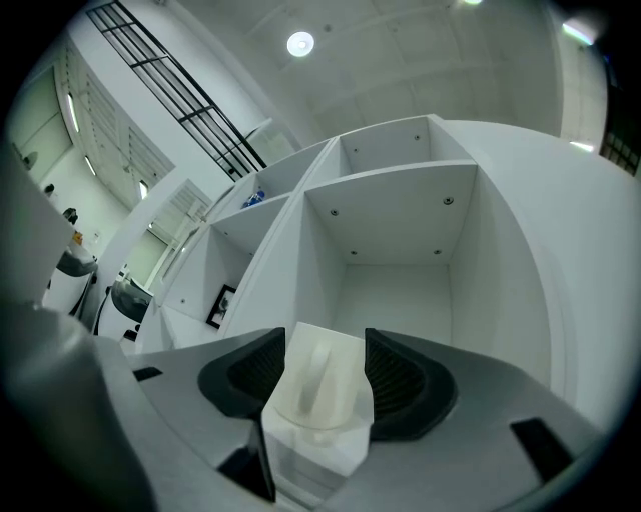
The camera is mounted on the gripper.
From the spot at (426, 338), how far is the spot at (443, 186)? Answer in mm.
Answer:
267 mm
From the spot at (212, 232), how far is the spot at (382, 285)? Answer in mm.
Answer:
560 mm
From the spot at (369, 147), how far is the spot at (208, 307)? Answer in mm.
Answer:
745 mm
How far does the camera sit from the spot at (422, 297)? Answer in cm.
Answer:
28.0 cm
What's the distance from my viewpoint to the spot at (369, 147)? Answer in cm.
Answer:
39.2 cm
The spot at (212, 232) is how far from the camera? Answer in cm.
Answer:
46.4 cm
